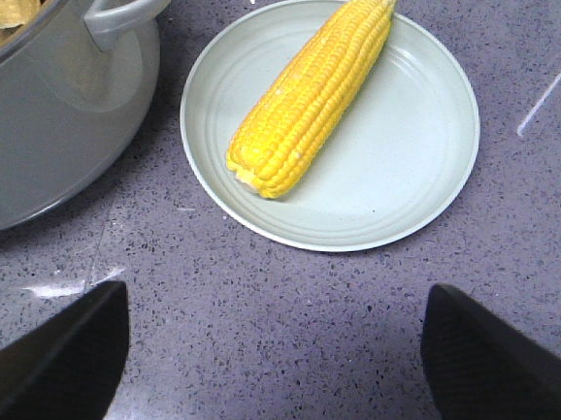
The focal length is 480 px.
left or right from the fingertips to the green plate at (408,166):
right
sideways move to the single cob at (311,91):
right by 20 millimetres
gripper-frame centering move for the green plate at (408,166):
right by 87 millimetres, then down by 25 millimetres
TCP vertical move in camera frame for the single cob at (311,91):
up
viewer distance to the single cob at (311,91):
297 millimetres
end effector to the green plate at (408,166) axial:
207 millimetres
